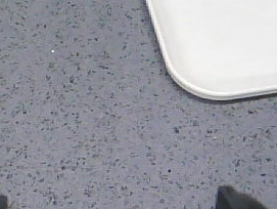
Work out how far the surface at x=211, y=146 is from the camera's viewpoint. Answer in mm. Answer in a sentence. The scene depth at the surface at x=211, y=146 is 306 mm.
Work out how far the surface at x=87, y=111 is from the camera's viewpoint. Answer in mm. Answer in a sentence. The scene depth at the surface at x=87, y=111 is 313 mm.
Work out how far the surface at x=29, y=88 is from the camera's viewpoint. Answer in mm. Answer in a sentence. The scene depth at the surface at x=29, y=88 is 319 mm.
